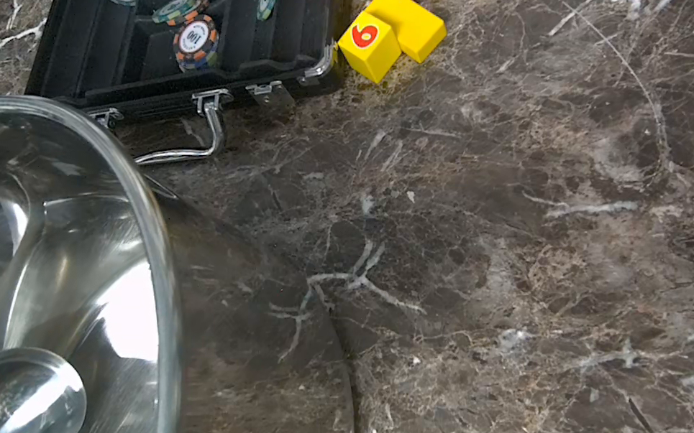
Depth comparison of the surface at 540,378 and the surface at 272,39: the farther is the surface at 272,39.
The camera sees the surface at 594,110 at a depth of 28.3 centimetres.
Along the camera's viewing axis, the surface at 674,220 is 25.1 centimetres out.
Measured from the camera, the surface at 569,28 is 30.4 centimetres away.
